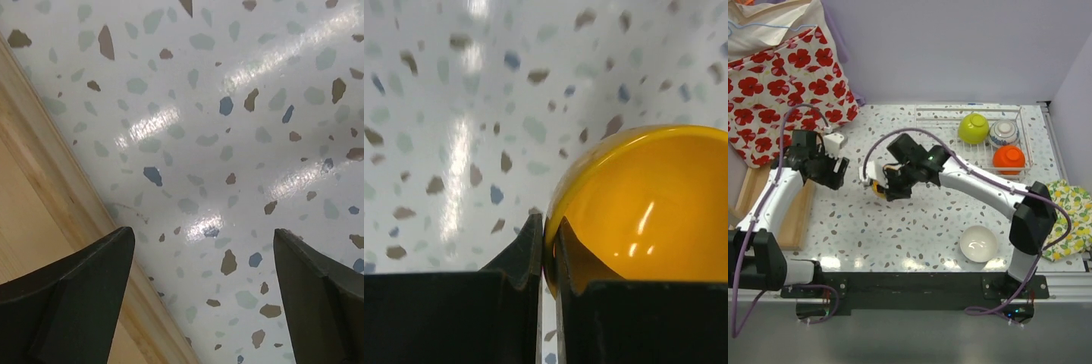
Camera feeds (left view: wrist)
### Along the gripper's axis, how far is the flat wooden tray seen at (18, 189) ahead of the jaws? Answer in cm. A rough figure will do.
Around 9cm.

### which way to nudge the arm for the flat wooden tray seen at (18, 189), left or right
Left.

